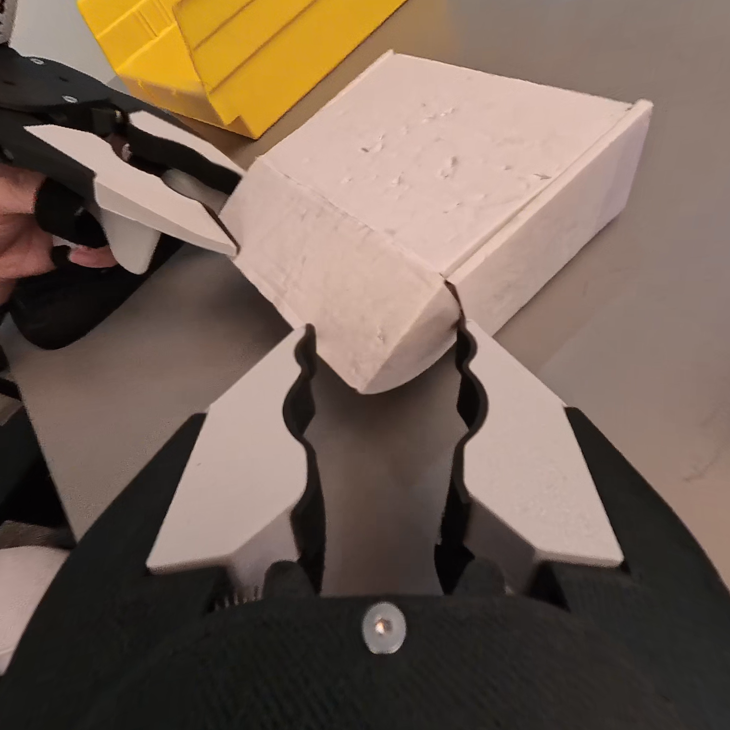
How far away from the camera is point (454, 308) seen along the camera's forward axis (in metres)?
0.140

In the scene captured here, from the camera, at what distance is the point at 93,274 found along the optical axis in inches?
11.85

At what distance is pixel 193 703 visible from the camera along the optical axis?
0.046 m

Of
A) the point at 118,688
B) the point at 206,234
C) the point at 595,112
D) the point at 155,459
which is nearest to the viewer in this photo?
the point at 118,688

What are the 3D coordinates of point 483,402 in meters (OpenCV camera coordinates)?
(0.030, 0.009, 0.094)

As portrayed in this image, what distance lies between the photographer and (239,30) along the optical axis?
11.36 inches

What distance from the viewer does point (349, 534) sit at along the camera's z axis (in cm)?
16.3

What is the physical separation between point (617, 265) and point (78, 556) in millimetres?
210

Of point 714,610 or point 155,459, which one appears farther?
point 155,459

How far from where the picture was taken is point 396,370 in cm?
14.5

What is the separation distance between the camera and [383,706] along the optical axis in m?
0.044

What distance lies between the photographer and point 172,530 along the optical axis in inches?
2.72

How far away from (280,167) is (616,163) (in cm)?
15.2

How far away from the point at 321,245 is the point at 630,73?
229 millimetres

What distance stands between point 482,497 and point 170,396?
8.45 inches

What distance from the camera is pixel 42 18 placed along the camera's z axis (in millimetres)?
1992

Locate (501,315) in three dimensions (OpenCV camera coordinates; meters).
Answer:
(0.060, -0.022, 0.164)

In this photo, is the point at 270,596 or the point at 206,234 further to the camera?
the point at 206,234

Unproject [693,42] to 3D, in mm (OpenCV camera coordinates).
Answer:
(198, -194, 216)

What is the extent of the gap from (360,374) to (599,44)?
0.288 metres

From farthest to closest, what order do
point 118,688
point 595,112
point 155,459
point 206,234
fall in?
point 206,234, point 595,112, point 155,459, point 118,688

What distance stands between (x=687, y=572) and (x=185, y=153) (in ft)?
0.919
